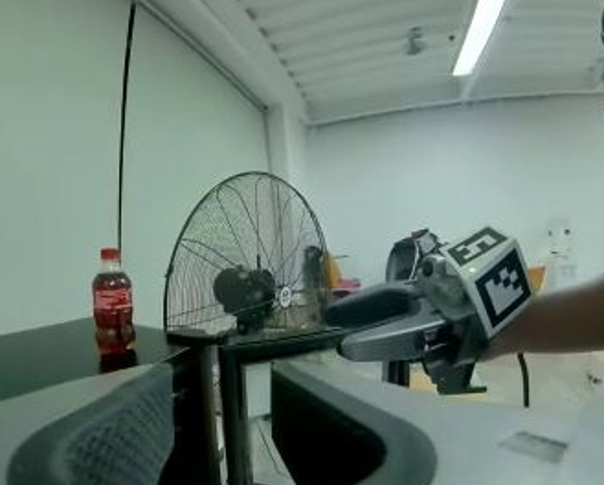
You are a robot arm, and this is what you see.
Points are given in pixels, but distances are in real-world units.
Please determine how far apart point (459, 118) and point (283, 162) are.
Roughly 7 feet in a straight line.
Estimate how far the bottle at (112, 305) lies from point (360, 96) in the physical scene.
I get 12 feet.
